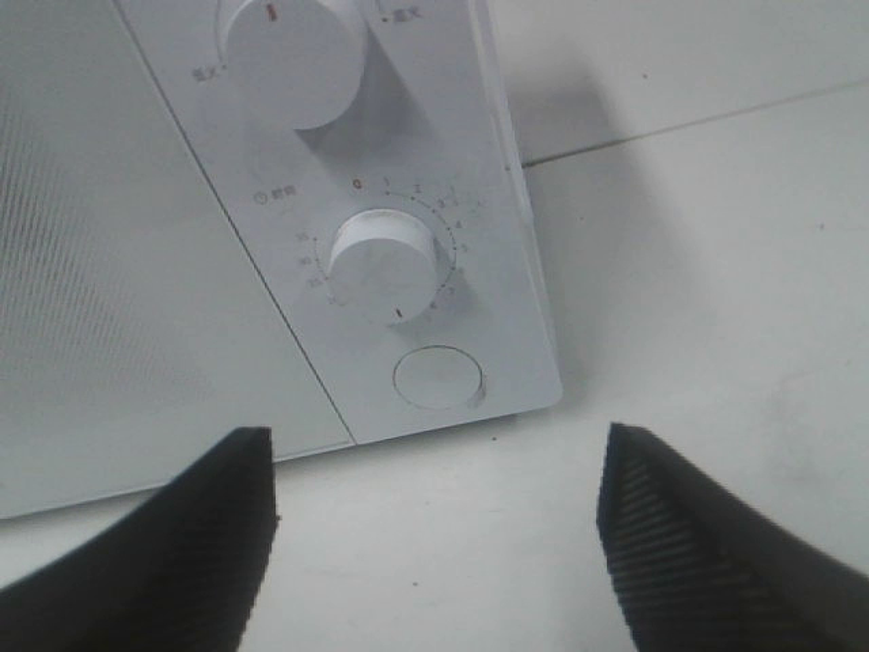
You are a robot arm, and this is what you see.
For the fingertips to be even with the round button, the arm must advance 14.5 centimetres.
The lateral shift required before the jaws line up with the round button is 0.5 centimetres to the right.
